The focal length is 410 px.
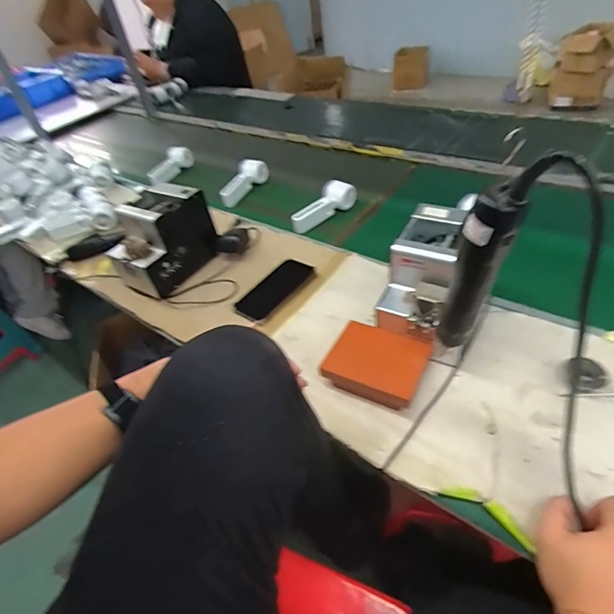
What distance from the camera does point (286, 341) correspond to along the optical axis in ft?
2.203

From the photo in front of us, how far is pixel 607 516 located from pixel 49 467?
535 mm

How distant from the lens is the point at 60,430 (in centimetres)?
42.3

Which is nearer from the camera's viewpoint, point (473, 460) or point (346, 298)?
point (473, 460)

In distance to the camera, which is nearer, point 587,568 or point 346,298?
point 587,568

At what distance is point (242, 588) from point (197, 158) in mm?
1308

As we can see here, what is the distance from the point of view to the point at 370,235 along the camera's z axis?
0.927 meters

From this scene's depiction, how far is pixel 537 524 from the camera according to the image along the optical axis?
1.314 ft

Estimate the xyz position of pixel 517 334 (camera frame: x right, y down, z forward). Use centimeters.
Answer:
(31.4, 4.1, 60.4)

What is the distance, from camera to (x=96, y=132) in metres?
2.041

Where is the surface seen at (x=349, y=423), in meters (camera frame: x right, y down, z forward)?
(0.055, 0.153, 0.533)

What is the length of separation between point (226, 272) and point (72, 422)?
46.5 centimetres

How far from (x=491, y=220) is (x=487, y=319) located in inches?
14.46

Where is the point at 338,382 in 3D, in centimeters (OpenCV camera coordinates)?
(4.4, 10.5, 56.4)

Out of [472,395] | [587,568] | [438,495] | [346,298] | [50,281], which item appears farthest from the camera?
[50,281]

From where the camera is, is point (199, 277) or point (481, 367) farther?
point (199, 277)

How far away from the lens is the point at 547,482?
0.449m

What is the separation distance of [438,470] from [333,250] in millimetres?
475

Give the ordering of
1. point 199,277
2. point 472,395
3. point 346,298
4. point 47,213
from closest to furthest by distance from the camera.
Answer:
point 472,395
point 346,298
point 199,277
point 47,213

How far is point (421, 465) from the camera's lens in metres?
0.479

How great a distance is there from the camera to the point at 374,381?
1.777ft

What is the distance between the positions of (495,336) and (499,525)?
273 millimetres

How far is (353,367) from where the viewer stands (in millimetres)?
560
